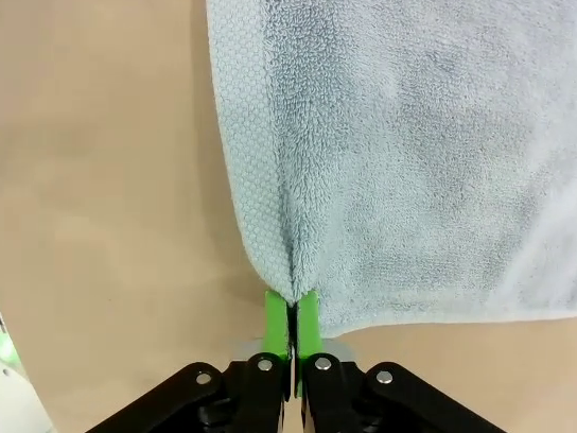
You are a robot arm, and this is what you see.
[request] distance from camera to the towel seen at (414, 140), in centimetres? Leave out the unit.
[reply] 13.8
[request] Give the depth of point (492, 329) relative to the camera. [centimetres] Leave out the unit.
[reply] 18.4
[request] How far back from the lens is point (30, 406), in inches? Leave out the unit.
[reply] 14.1
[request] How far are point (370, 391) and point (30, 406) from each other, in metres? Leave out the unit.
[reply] 0.472
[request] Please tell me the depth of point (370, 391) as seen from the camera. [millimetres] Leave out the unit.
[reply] 93
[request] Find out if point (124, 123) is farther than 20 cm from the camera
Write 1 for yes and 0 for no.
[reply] 0
